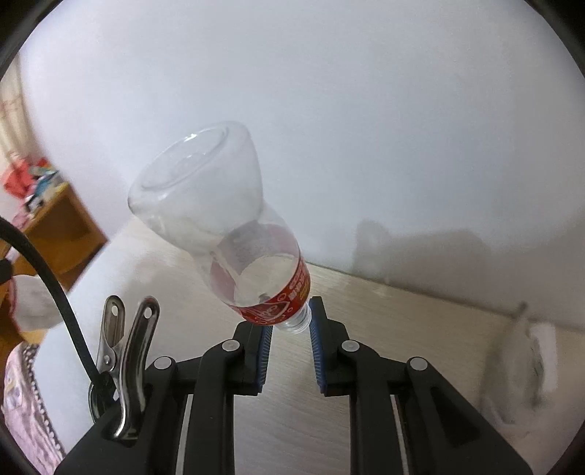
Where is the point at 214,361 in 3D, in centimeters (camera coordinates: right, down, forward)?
(-3.0, 4.4, 7.3)

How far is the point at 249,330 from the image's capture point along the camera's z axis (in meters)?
0.094

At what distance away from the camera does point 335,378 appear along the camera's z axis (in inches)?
2.83

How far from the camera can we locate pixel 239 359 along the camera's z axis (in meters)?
0.080

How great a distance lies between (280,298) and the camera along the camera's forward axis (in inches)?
3.25

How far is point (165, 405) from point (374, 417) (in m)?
0.066

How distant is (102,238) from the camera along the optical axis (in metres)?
0.727

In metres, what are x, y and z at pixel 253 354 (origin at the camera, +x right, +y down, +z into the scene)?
(-0.016, 0.043, 0.082)

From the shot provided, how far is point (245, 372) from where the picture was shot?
0.074 meters

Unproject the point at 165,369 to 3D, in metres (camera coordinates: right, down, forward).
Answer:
(-0.048, 0.046, 0.065)

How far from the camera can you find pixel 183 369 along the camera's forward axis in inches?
2.77

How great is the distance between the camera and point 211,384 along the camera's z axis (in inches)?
2.46

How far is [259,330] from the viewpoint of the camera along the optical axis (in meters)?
0.094
